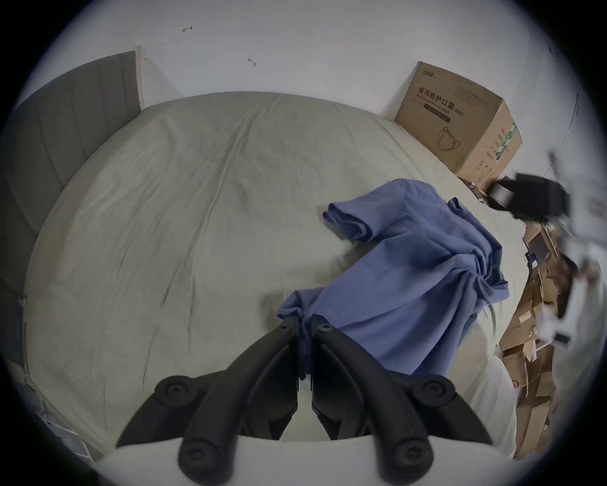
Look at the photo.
**Question:** Where along the depth axis is the surface at (255, 136), counting from the camera in cm? Format: JSON
**Answer:** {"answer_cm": 33.8}

**Question:** Under 50 cm from the camera, the surface at (242, 161)? Format: JSON
**Answer:** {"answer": true}

**Question:** What's the distance from my viewpoint to the surface at (156, 285) in cm? Format: JSON
**Answer:** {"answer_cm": 14.2}

**Question:** Now determine: the surface at (400, 270) or the surface at (213, 368), which is farther from the camera? Format: JSON
**Answer:** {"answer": "surface at (400, 270)"}

**Question:** What distance is the surface at (306, 244) from the camera at in cm? Format: JSON
**Answer:** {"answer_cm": 20.9}

**Question:** Say the depth of the surface at (323, 274). Measure in cm. Format: JSON
**Answer:** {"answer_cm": 19.2}

**Question:** how far the surface at (400, 270) from the surface at (213, 368)
Measure in cm. Format: JSON
**Answer:** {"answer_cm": 20.9}

